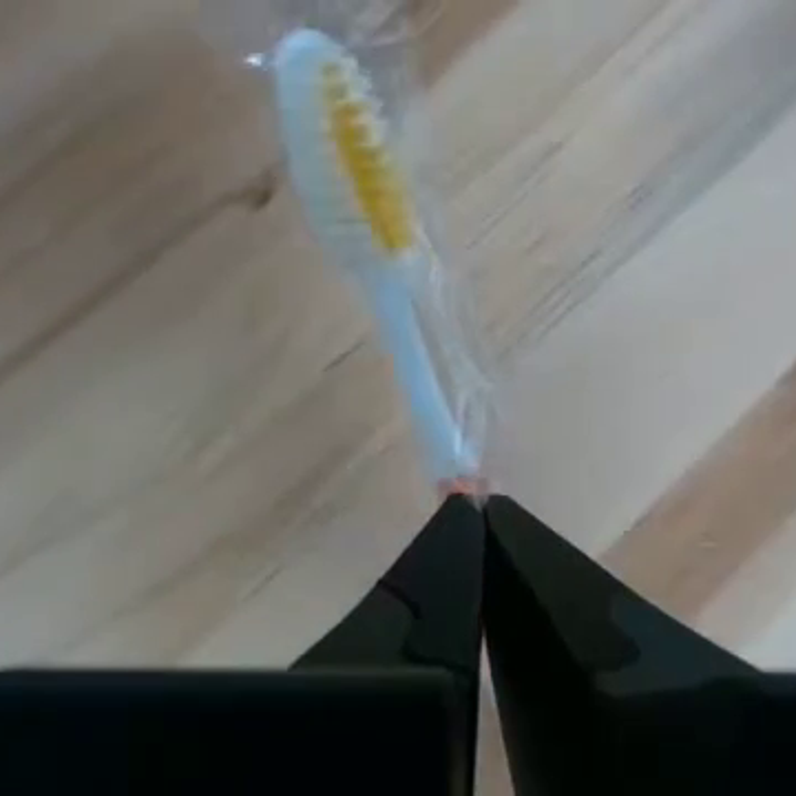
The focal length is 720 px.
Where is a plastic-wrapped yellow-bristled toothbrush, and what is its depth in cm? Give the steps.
Pixel: (350, 180)
Edge pixels: (342, 268), (425, 239)
Size in pixels = √((425 − 342)² + (268 − 239)²) = 88 px
Actual size ≈ 1.6 cm
Distance from the camera = focal length × actual size ÷ size in pixels = 720 × 1.6 ÷ 88 = 13.1 cm
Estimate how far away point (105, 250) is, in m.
0.116
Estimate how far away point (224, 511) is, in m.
0.125
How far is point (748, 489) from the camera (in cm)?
15.7
